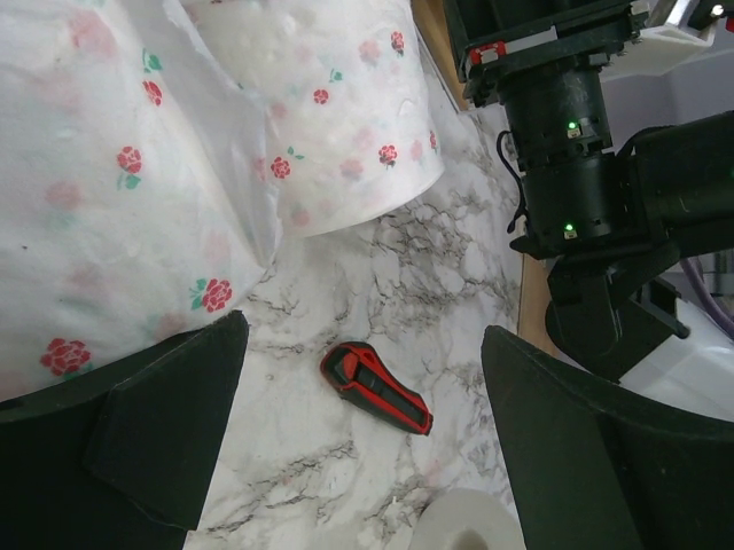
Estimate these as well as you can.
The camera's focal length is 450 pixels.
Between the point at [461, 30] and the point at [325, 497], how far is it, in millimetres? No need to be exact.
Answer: Roughly 315 mm
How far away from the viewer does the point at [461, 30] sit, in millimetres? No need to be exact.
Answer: Roughly 262 mm
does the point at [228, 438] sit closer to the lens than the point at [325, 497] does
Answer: Yes
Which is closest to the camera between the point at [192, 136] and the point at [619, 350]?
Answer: The point at [192, 136]
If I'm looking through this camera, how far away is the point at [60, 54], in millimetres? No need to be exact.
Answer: Roughly 84 mm
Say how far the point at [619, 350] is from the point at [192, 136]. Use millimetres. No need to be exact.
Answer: Roughly 271 mm
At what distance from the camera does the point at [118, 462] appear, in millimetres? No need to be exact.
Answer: Roughly 84 mm
